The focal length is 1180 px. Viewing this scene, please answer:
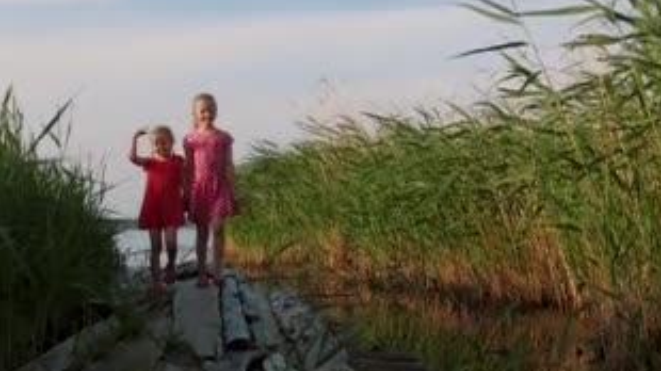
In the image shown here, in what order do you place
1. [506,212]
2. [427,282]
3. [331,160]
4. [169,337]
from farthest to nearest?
[331,160]
[427,282]
[506,212]
[169,337]

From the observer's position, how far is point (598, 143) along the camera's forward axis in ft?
17.3

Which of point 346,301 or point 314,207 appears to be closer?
point 346,301

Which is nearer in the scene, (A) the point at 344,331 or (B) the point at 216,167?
(A) the point at 344,331

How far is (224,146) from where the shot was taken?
7.98 meters

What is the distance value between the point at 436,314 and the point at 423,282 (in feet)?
7.06

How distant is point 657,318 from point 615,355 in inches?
23.3

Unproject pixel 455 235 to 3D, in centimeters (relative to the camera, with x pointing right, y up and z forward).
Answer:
(90, -36, 855)

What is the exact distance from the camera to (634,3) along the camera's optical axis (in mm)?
4349

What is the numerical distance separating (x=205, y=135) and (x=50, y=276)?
328 centimetres

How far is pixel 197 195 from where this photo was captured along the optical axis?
7.95 m

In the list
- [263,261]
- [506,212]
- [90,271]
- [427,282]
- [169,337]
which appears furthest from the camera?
[263,261]

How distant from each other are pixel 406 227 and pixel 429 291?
23.9 inches

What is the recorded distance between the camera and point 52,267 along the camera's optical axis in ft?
15.6

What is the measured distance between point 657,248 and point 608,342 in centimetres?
45

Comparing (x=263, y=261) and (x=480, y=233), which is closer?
(x=480, y=233)

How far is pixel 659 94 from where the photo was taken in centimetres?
469

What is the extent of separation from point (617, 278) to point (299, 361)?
205cm

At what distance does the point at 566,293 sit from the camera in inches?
287

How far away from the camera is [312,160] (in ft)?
41.8

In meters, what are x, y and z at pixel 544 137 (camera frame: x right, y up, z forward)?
(1.11, 0.25, 6.13)

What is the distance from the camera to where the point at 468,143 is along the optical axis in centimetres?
795

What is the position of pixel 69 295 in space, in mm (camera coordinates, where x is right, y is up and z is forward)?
(-1188, -500, 5382)
